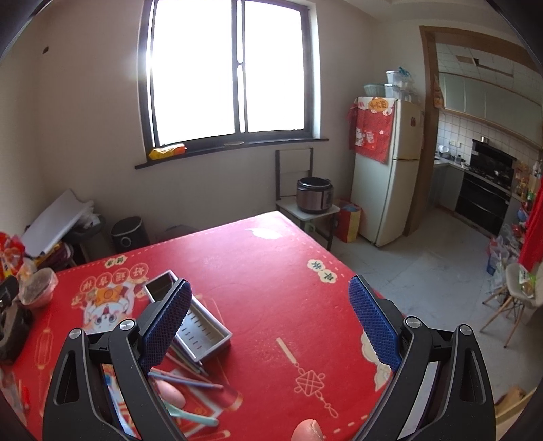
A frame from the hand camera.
Identify whichever of the spot at pixel (367, 257) and the fridge lies farther from the camera. The spot at pixel (367, 257).
